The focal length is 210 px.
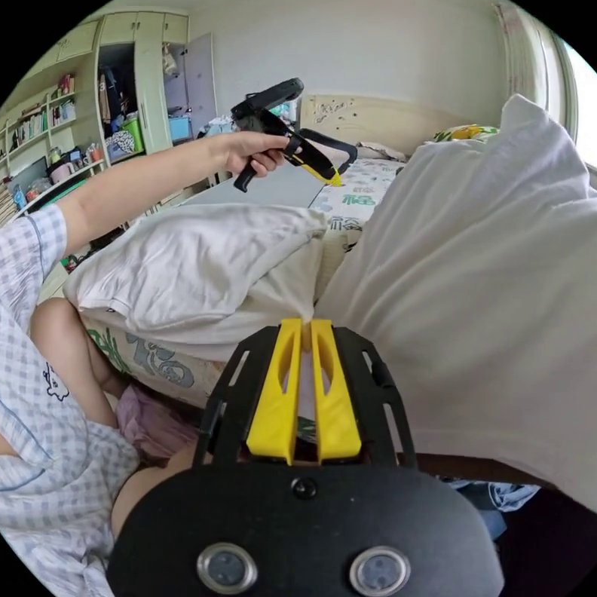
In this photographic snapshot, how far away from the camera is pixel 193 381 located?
0.328 metres

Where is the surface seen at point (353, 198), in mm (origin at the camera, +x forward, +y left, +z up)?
(739, -198, 376)

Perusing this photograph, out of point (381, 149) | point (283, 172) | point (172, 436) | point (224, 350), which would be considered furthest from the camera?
point (381, 149)

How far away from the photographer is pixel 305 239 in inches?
18.65

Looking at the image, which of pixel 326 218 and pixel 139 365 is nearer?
pixel 139 365

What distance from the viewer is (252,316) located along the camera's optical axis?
0.319 m

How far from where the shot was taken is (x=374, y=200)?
724mm

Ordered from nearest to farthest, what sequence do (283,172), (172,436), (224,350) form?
(224,350), (172,436), (283,172)

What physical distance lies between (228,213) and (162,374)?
0.453 meters

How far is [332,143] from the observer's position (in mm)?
1771

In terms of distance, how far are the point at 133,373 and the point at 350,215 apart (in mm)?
703

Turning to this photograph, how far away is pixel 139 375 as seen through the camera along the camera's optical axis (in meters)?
0.369

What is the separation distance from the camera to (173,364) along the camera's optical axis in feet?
1.073

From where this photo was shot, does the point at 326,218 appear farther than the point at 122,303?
Yes

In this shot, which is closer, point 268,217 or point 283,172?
point 268,217

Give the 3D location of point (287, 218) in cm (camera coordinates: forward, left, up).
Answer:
(55.3, 3.0, 21.3)

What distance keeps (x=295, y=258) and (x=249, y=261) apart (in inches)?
3.51

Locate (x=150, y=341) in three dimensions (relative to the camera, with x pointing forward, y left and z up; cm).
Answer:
(32.8, 27.0, -7.1)

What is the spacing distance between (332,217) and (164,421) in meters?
0.760

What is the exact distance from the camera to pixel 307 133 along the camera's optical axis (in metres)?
1.693

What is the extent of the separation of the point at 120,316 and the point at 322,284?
1.263ft

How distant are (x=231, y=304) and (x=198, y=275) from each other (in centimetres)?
10.0

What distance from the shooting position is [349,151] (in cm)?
179.8
